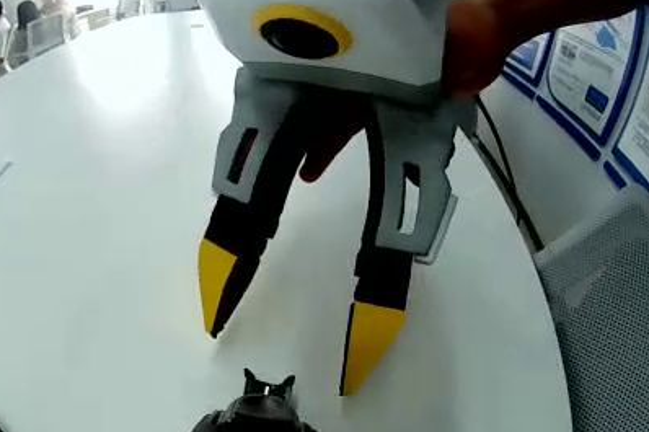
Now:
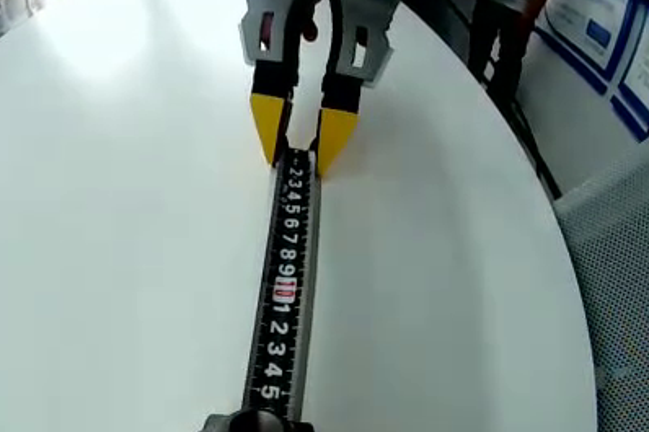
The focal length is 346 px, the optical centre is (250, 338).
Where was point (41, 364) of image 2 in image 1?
[64, 346]
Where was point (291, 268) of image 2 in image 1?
moved
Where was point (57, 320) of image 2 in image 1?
[86, 308]
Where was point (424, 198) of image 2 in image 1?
hidden
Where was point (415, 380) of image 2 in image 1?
[417, 388]
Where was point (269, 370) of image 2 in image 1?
moved
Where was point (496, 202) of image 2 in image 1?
[489, 248]
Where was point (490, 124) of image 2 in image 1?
[487, 183]
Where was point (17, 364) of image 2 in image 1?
[37, 344]
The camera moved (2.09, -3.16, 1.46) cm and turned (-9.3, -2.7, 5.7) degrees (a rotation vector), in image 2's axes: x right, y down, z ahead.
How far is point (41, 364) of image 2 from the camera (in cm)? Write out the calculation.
Match in image 1: (64, 346)
Lens distortion: too large to triangulate
Estimated depth ~ 18.5 cm
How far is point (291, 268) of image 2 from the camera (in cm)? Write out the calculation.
Match in image 1: it moved, so can't triangulate
Estimated depth ~ 17.3 cm
